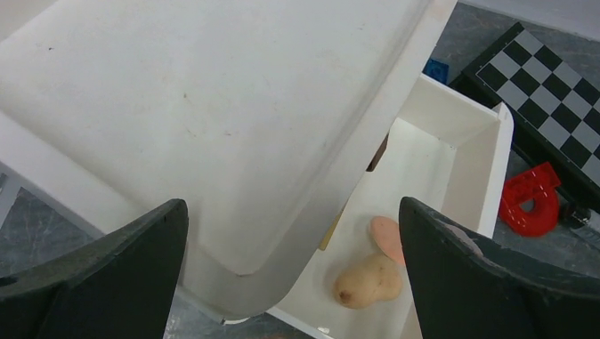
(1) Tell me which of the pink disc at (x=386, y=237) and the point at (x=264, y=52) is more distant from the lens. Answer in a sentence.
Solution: Comparing the pink disc at (x=386, y=237) with the point at (x=264, y=52), the object at greater depth is the pink disc at (x=386, y=237).
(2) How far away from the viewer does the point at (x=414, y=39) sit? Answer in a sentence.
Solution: The camera is separated from the point at (x=414, y=39) by 22.1 cm.
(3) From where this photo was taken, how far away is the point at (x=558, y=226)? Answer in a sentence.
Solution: The z-distance from the camera to the point at (x=558, y=226) is 49.1 cm.
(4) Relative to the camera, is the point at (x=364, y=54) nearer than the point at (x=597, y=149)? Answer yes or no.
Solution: yes
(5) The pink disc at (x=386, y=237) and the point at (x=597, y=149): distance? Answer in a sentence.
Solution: Measured point to point, the pink disc at (x=386, y=237) and the point at (x=597, y=149) are 37.4 cm apart.
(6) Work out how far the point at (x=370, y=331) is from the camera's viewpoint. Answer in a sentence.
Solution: The point at (x=370, y=331) appears at a camera distance of 32.3 cm.
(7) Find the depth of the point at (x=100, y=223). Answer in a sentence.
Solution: The estimated depth of the point at (x=100, y=223) from the camera is 13.8 cm.
